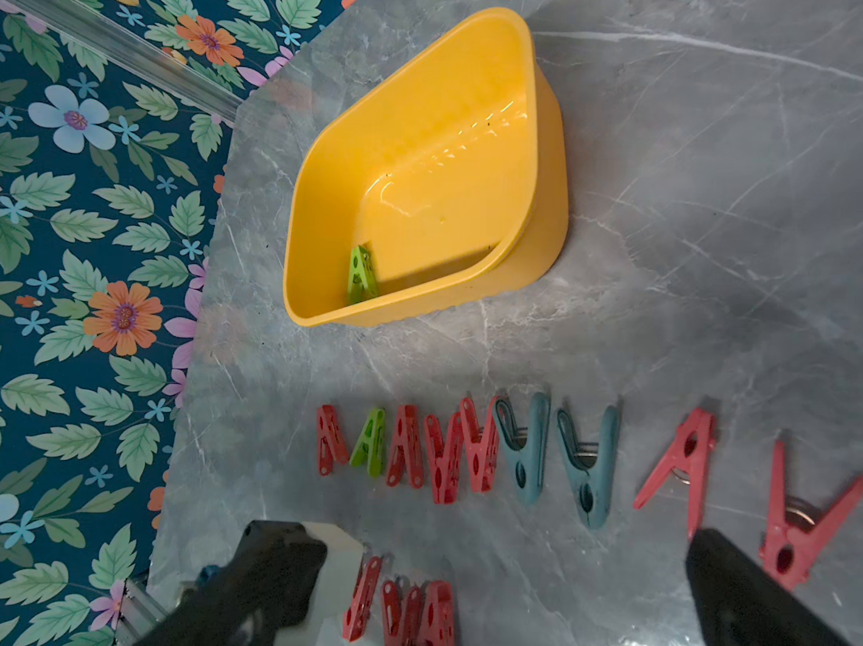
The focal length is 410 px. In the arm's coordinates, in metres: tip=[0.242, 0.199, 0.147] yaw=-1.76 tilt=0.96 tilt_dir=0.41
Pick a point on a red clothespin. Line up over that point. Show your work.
Red clothespin: pixel (791, 547)
Spot straight below the gripper: (659, 499)
Gap right in the picture ≈ 0.050 m
Gap up in the picture ≈ -0.014 m
Picture right, in the arm's axes = (cos(yaw), sin(yaw)) = (cos(-1.76), sin(-1.76)) = (-0.188, -0.982)
Picture up, in the arm's axes = (-sin(yaw), cos(yaw)) = (0.982, -0.188)
Move = gap right * picture right + gap up * picture up = 0.050 * (-0.188, -0.982) + (-0.014) * (0.982, -0.188) = (-0.023, -0.046) m
Target = tip + move = (0.242, 0.199) + (-0.023, -0.046) = (0.219, 0.153) m
Length of the move = sqrt((-0.023)^2 + (-0.046)^2) = 0.051 m
Lined up to begin with (within 0.02 m)? 0.051 >= 0.02, so no
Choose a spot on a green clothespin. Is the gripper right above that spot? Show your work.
Green clothespin: pixel (369, 446)
Spot straight below the gripper: (659, 499)
Gap right in the picture ≈ -0.213 m
Gap up in the picture ≈ 0.022 m
Picture right, in the arm's axes = (cos(yaw), sin(yaw)) = (cos(-1.76), sin(-1.76)) = (-0.188, -0.982)
Picture up, in the arm's axes = (-sin(yaw), cos(yaw)) = (0.982, -0.188)
Move = gap right * picture right + gap up * picture up = -0.213 * (-0.188, -0.982) + 0.022 * (0.982, -0.188) = (0.062, 0.205) m
Target = tip + move = (0.242, 0.199) + (0.062, 0.205) = (0.304, 0.404) m
Length of the move = sqrt(0.062^2 + 0.205^2) = 0.214 m
Lined up (within 0.02 m)? 0.214 >= 0.02, so no
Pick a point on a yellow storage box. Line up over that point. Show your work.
Yellow storage box: pixel (433, 174)
Spot straight below the gripper: (659, 499)
Gap right in the picture ≈ -0.153 m
Gap up in the picture ≈ 0.228 m
Picture right, in the arm's axes = (cos(yaw), sin(yaw)) = (cos(-1.76), sin(-1.76)) = (-0.188, -0.982)
Picture up, in the arm's axes = (-sin(yaw), cos(yaw)) = (0.982, -0.188)
Move = gap right * picture right + gap up * picture up = -0.153 * (-0.188, -0.982) + 0.228 * (0.982, -0.188) = (0.253, 0.107) m
Target = tip + move = (0.242, 0.199) + (0.253, 0.107) = (0.495, 0.306) m
Length of the move = sqrt(0.253^2 + 0.107^2) = 0.275 m
Lined up to begin with (within 0.02 m)? 0.275 >= 0.02, so no
